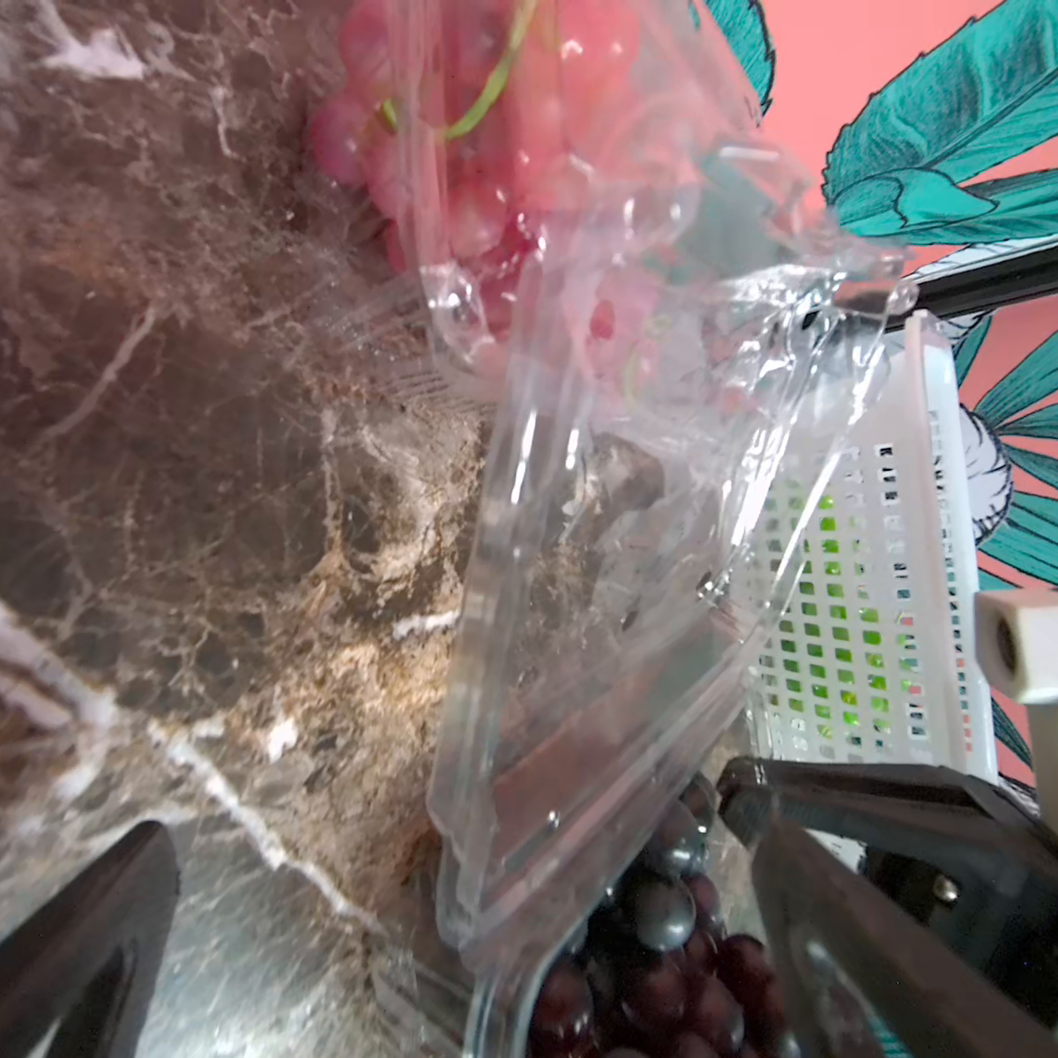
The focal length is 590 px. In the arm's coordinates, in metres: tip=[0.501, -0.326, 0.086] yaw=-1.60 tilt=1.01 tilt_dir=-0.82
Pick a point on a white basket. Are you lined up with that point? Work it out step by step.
White basket: at (864, 677)
Spot straight below the gripper: (259, 783)
Gap right in the picture ≈ 0.292 m
Gap up in the picture ≈ 0.007 m
Picture right, in the arm's axes = (cos(yaw), sin(yaw)) = (cos(-1.60), sin(-1.60)) = (-0.029, -1.000)
Picture up, in the arm's axes = (-sin(yaw), cos(yaw)) = (1.000, -0.029)
Move = gap right × picture right + gap up × picture up = 0.292 × (-0.029, -1.000) + 0.007 × (1.000, -0.029) = (-0.001, -0.292) m
New position = tip + move = (0.501, -0.326) + (-0.001, -0.292) = (0.500, -0.618) m
Length of the move = √((-0.001)² + (-0.292)²) = 0.292 m
Lined up (within 0.02 m)? 0.292 ≥ 0.02, so no
